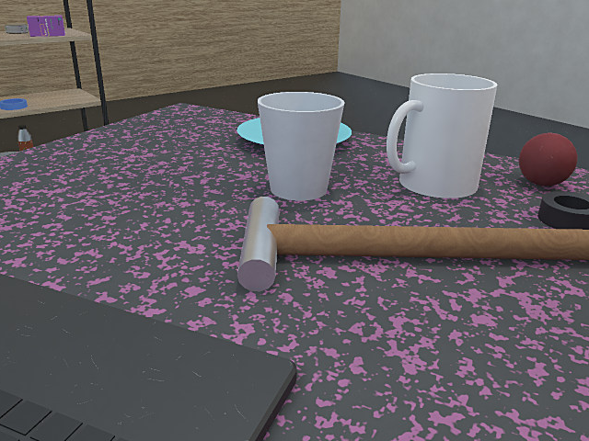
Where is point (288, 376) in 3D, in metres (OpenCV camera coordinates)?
(-0.003, 0.084, 0.280)

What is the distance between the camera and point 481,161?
53.6 cm

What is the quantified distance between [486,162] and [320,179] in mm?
242

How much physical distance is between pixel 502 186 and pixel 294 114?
25.0 cm

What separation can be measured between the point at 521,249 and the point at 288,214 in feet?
0.664

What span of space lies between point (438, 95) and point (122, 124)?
46.2 cm

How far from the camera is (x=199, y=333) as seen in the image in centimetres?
31.1

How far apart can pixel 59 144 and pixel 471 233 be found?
0.516 m

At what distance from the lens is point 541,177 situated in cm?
54.7

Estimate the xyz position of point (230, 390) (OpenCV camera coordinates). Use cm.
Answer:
(-3.3, 8.8, 27.0)

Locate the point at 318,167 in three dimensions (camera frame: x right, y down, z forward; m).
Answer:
(0.023, -0.051, 0.505)

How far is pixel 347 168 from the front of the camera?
1.988 ft

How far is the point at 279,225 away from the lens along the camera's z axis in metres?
0.412

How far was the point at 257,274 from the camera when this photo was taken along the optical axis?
36.7 centimetres

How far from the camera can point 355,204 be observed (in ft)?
1.688

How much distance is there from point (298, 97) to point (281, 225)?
0.609 feet

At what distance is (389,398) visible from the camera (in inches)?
11.16

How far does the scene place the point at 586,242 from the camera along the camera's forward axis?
16.05 inches
